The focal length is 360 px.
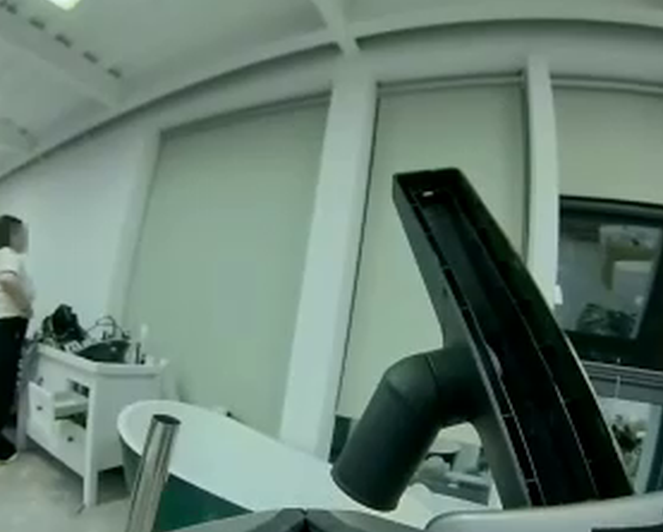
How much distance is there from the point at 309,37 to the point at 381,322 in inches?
65.05

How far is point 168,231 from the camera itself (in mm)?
2469

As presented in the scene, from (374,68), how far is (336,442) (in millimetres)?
2063

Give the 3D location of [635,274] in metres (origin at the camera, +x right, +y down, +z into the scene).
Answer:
(1.390, -0.013, 1.421)

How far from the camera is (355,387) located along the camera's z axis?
1692 mm

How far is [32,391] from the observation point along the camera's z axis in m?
1.424

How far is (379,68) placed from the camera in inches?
77.07

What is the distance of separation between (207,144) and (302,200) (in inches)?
39.90

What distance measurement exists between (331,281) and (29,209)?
3.778m

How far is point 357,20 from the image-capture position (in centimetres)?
180.5

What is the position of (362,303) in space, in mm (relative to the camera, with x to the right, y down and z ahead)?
(156, 182, 1791)

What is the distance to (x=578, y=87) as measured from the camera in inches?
65.93

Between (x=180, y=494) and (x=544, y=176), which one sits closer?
(x=180, y=494)

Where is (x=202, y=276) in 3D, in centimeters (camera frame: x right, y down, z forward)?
(-82.4, 5.5, 222.9)

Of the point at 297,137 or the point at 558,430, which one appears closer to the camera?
the point at 558,430

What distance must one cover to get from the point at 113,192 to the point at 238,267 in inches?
55.57

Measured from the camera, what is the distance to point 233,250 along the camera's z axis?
7.188 ft

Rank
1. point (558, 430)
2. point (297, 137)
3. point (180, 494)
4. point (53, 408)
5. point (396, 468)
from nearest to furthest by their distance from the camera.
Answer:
point (558, 430) < point (396, 468) < point (180, 494) < point (53, 408) < point (297, 137)

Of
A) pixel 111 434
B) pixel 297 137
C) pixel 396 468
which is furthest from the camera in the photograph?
pixel 297 137

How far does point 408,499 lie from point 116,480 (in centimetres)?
175.0

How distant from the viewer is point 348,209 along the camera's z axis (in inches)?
70.27

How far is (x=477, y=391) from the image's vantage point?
137 mm

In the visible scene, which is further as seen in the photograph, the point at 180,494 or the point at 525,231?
the point at 525,231
